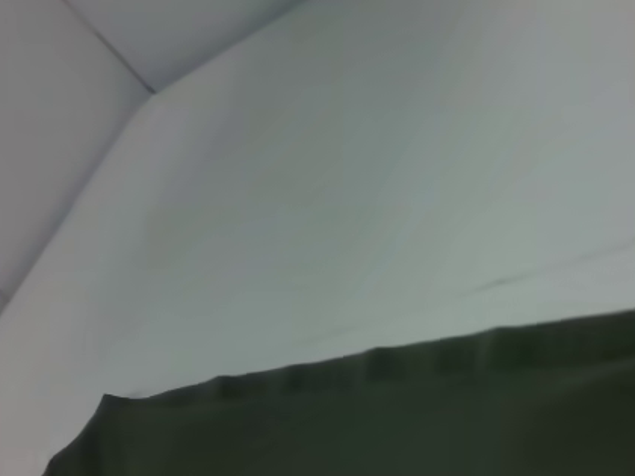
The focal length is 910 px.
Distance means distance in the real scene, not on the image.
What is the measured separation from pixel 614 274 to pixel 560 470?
0.109 meters

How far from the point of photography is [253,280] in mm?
683

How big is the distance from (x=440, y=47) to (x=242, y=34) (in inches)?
19.47

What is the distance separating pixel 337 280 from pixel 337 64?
1.155ft

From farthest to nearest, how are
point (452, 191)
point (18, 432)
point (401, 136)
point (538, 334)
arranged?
point (18, 432), point (401, 136), point (452, 191), point (538, 334)

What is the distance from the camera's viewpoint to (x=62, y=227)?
45.12 inches

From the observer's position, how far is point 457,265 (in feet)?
1.701

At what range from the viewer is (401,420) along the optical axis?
451 mm

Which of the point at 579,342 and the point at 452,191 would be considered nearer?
the point at 579,342

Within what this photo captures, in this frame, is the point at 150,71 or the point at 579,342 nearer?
the point at 579,342

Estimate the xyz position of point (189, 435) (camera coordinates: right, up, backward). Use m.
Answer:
(-0.081, -0.127, -0.584)

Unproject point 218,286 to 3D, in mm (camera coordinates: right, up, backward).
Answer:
(-78, -38, -719)

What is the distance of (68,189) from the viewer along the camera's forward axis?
1199mm

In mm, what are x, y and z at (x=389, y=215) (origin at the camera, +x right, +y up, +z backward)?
(48, 15, -612)

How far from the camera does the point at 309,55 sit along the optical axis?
96.8 centimetres

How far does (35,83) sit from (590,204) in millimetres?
894

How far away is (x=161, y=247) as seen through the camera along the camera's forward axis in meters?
0.871

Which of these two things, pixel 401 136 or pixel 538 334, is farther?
pixel 401 136

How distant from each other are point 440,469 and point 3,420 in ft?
1.801

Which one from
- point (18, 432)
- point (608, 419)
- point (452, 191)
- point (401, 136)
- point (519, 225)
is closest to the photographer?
point (608, 419)

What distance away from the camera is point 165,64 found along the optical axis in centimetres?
127.9

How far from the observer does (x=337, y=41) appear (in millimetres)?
939

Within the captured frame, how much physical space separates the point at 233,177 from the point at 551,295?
18.48 inches
